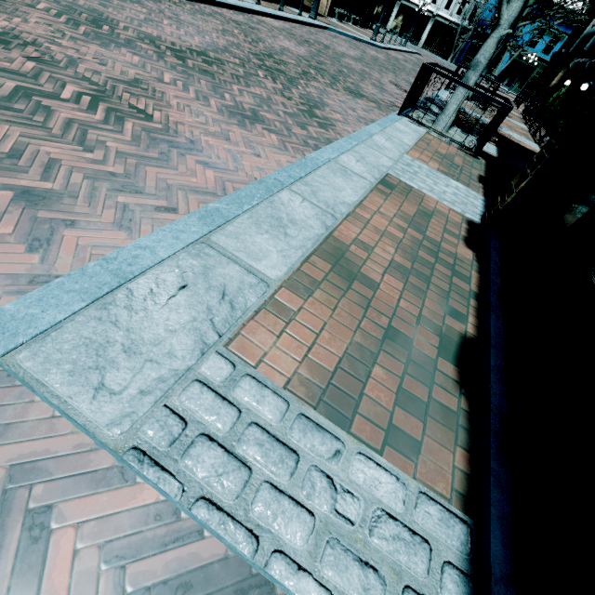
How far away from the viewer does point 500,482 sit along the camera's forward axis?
154 centimetres

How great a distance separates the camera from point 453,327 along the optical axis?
241 cm

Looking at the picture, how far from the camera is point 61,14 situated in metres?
4.66

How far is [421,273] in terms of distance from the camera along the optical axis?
9.18 feet

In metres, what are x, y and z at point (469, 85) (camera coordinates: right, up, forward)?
(3.50, 4.32, 6.04)

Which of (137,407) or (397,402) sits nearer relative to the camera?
(137,407)

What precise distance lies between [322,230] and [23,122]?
2757 millimetres

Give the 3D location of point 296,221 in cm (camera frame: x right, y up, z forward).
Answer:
(-1, 68, 265)

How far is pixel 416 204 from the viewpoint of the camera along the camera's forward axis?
3863 millimetres

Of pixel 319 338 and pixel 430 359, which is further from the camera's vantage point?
pixel 430 359

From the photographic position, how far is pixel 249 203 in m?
2.59

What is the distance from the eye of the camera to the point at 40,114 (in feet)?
8.97

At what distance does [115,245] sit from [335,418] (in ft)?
5.91

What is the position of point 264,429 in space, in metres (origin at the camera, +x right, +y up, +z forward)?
(-0.16, -0.62, 1.40)

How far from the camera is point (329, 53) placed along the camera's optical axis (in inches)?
433

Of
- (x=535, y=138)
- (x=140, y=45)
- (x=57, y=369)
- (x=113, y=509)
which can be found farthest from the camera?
(x=535, y=138)

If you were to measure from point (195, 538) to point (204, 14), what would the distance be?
11569mm

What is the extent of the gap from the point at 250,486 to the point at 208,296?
104 centimetres

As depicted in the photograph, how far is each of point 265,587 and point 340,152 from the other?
4392mm

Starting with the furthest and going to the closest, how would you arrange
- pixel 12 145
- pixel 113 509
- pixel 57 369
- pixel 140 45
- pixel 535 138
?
pixel 535 138, pixel 140 45, pixel 12 145, pixel 57 369, pixel 113 509

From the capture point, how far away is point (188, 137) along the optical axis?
132 inches

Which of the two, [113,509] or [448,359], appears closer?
[113,509]

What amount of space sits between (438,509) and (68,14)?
306 inches
